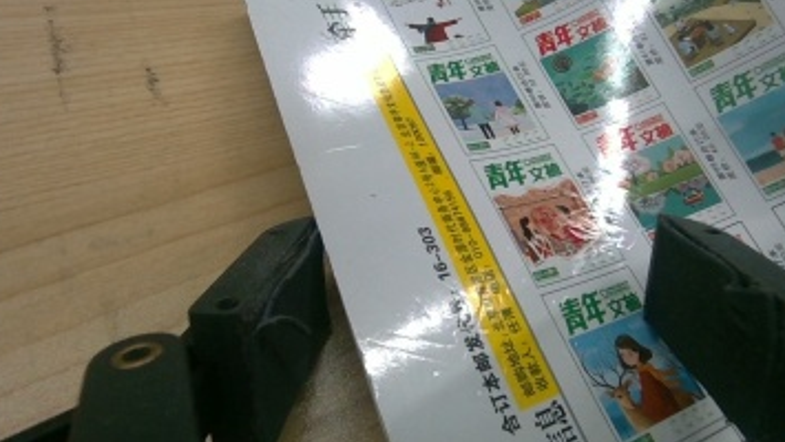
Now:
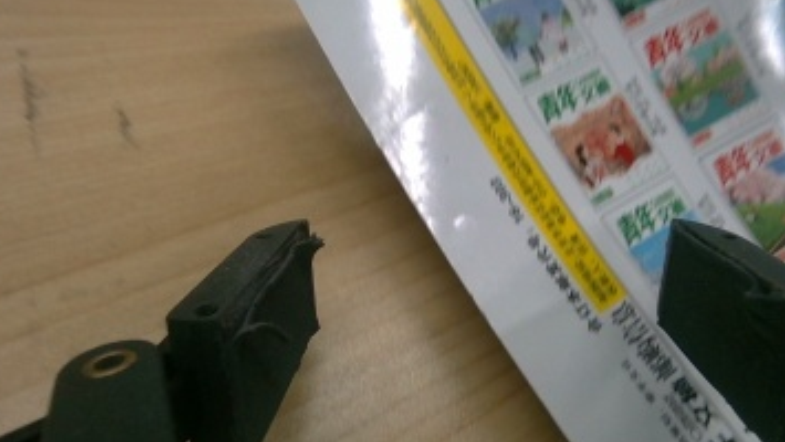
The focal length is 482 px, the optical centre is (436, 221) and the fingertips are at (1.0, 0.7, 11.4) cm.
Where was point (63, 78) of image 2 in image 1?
[89, 34]
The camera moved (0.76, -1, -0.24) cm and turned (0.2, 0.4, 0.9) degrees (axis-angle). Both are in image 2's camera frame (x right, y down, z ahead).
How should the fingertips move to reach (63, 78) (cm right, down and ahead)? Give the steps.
Same point in image 1: (89, 34)
Lens distortion: small
Corrected for the turn = (89, 34) rotated by (-0.2, -0.4, -0.9) degrees = (81, 41)
Disparity in y = 41 − 78 = -37 px
Pixels from centre = 41 − 221 = -180 px
Depth = (focal length × move down − pixels from centre × move ahead) ÷ disparity = (482 × (-1) − (-180) × (-0.24)) ÷ (-37) = (-482 − 43.2) ÷ (-37) = -525.2 ÷ (-37) = 14.2 cm
Right of the camera = (x − centre x) × depth ÷ focal length = (63 − 436) × 14.2 ÷ 482 = -11.0 cm
Down from the camera = (y − centre y) × depth ÷ focal length = (78 − 221) × 14.2 ÷ 482 = -4.2 cm
From the fingertips = (right, down, depth) − fingertips = (-11.0, -4.2, 14.2) − (1.0, 0.7, 11.4) = (-12.0, -4.9, 2.8) cm
Is that point where the fingertips would close? no
